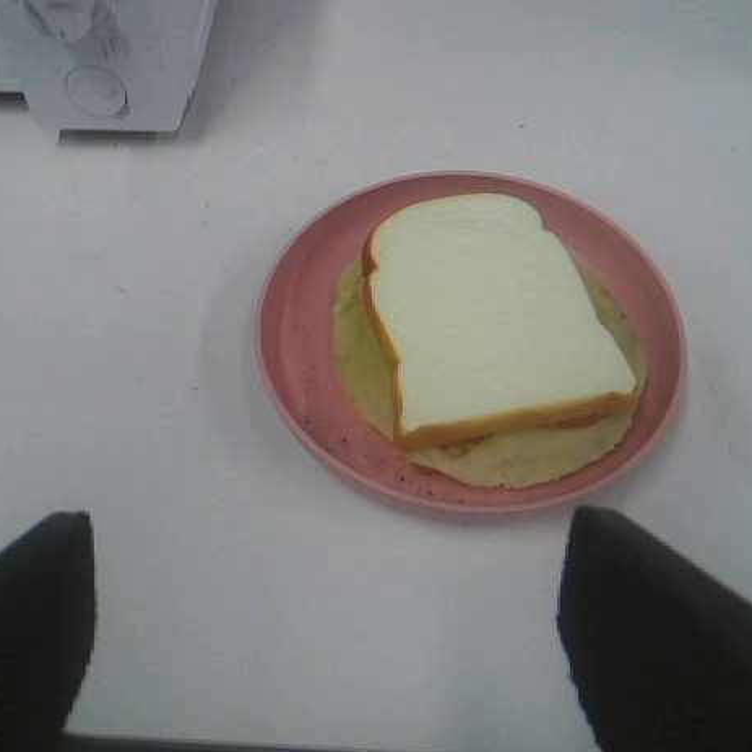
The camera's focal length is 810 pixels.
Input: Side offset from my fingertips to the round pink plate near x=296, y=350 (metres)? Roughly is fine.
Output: It's 0.01 m to the left.
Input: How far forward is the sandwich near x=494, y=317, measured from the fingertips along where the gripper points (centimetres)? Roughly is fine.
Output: 25 cm more.
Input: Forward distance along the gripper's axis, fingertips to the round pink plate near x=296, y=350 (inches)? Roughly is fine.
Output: Still 12 in.
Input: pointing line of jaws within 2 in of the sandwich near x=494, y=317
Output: No.
